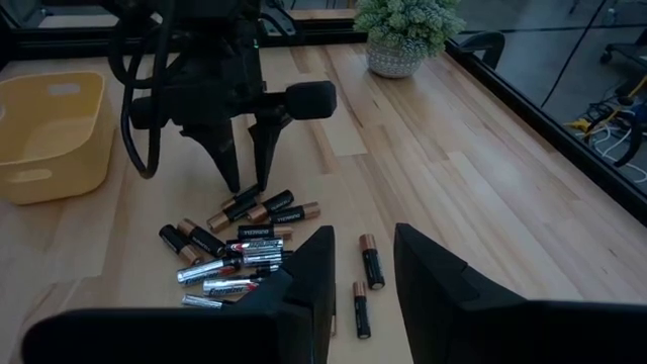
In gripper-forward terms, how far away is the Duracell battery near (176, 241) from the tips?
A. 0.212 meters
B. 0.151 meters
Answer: B.
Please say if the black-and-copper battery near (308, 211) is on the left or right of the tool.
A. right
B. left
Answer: B.
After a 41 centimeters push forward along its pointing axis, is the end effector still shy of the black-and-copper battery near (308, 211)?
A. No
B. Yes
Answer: A.
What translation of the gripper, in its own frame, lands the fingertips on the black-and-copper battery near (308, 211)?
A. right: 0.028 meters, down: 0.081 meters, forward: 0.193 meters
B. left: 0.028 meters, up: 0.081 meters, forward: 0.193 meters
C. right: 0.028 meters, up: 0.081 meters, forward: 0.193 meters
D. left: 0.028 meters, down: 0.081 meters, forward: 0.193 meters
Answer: D.
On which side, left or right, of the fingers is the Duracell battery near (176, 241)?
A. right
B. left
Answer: B.
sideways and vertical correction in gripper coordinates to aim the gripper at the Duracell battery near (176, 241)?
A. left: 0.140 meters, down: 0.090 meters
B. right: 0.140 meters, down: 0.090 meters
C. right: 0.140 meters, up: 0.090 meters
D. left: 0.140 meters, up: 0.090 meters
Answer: A.
